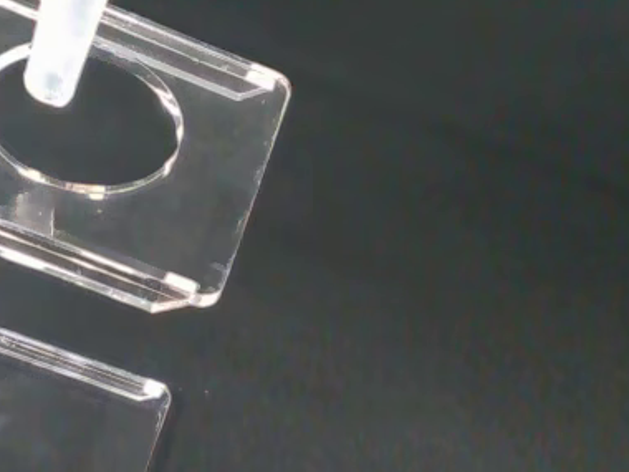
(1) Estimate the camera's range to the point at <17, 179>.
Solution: Depth: 21.5 centimetres.
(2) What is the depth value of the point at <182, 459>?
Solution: I'd estimate 37.7 centimetres.
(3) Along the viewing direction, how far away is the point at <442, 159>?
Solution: Close to 52.4 centimetres.
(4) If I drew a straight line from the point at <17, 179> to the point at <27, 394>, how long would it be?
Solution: The distance is about 18.0 centimetres.
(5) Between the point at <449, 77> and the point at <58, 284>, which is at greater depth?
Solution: The point at <449, 77> is deeper.
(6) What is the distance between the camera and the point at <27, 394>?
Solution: 37.4 centimetres, roughly.
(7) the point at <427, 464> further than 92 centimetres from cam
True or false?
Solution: False.
